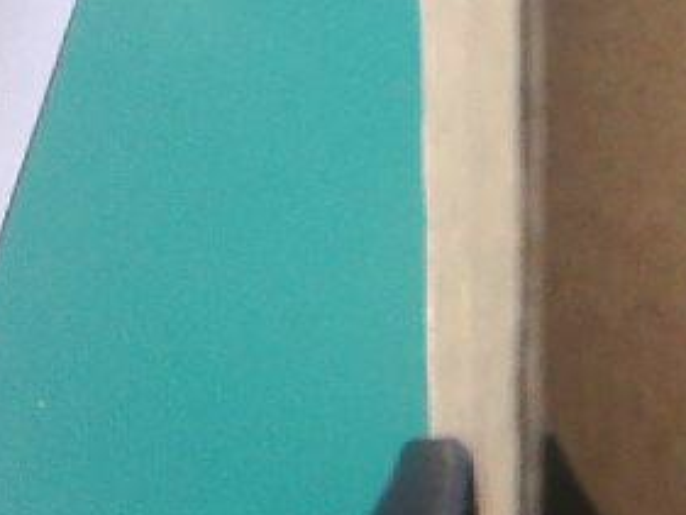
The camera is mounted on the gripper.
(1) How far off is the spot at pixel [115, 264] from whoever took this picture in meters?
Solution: 0.486
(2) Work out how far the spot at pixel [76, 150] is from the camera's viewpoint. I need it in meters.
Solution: 0.498
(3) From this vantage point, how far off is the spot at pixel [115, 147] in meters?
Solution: 0.479
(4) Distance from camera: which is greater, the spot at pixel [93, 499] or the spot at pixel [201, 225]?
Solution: spot at pixel [93, 499]
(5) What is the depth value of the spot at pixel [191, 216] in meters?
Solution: 0.447
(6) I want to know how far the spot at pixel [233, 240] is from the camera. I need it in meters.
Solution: 0.430
